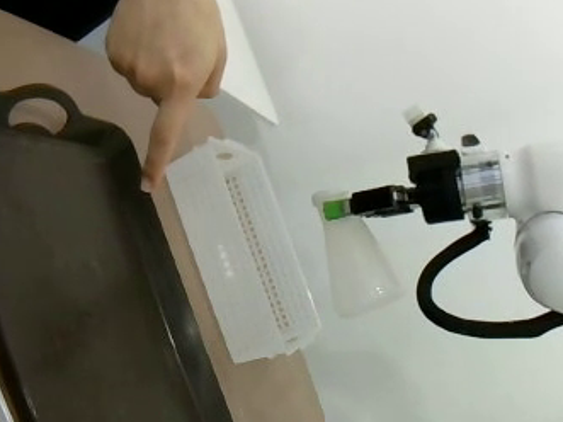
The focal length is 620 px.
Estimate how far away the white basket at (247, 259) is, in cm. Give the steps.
True size ≈ 26.9 cm
Edge pixels: (205, 145), (280, 353)
Size in the image = √((280 - 205)² + (353 - 145)²) = 221 px
Depth = focal length × true size / size in the image = 620 × 26.9 / 221 = 75.5 cm
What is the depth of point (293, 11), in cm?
155.3
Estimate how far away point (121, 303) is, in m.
0.559
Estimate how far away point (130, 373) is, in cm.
53.0
